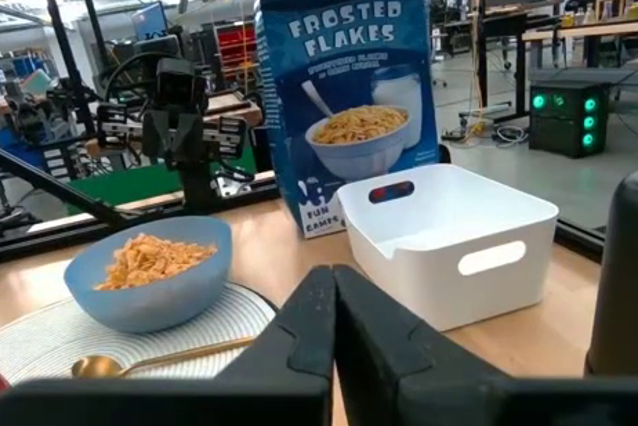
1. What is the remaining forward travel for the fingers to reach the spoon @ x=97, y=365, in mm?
204 mm
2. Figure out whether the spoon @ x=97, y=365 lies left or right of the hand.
left
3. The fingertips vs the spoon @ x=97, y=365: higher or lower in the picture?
higher
